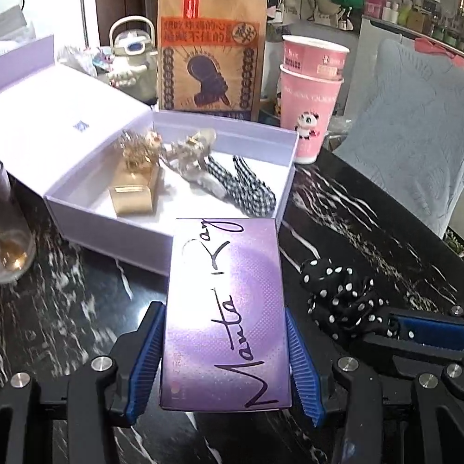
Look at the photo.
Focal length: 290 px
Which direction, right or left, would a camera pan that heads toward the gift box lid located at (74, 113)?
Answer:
Left
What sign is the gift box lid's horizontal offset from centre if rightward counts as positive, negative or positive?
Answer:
Negative
